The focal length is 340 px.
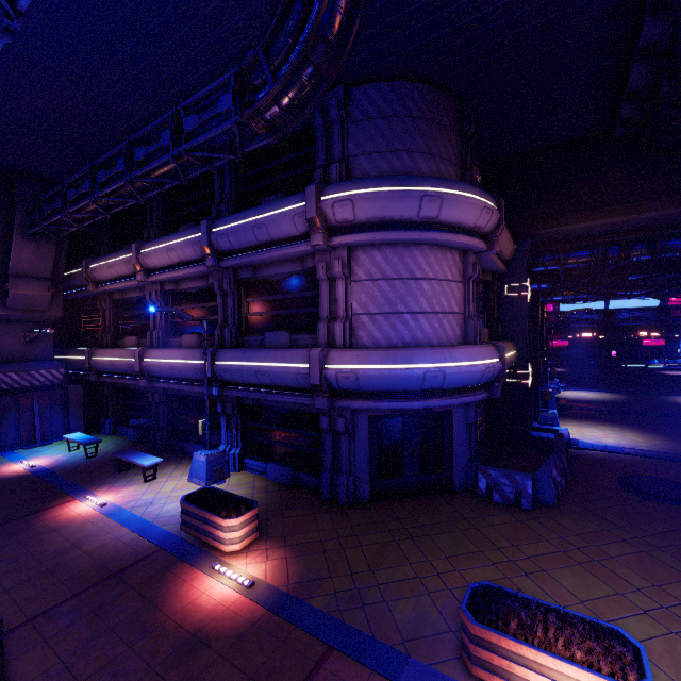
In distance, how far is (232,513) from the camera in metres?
8.43

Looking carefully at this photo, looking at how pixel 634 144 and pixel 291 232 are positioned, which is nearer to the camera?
pixel 291 232

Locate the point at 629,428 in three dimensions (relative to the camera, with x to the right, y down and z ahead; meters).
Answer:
(14.81, 4.50, 17.45)

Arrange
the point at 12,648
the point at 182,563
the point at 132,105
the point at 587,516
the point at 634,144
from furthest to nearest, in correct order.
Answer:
1. the point at 634,144
2. the point at 132,105
3. the point at 587,516
4. the point at 182,563
5. the point at 12,648

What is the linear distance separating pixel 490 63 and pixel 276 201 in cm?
723

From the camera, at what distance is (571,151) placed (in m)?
13.7

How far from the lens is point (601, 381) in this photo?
3359 cm

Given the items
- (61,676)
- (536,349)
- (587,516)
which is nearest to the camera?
(61,676)

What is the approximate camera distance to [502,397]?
50.5 ft

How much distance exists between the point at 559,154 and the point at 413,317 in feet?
34.6

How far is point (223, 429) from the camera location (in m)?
13.3

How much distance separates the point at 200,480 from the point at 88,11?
1308 cm

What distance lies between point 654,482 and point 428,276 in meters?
10.0

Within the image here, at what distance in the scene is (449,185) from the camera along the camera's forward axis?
923cm

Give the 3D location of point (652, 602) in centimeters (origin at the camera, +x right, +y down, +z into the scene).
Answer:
(578, 485, 630)

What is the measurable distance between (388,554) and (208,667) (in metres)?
4.09

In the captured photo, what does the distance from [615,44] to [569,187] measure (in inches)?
208

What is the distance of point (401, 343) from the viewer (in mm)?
9945

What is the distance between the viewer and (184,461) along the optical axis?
14.2 metres

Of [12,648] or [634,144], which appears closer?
[12,648]

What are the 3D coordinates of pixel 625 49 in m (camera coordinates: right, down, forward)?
(7.75, -7.93, 9.27)

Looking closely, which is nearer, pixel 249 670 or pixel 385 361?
pixel 249 670

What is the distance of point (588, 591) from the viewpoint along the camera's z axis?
21.7 feet
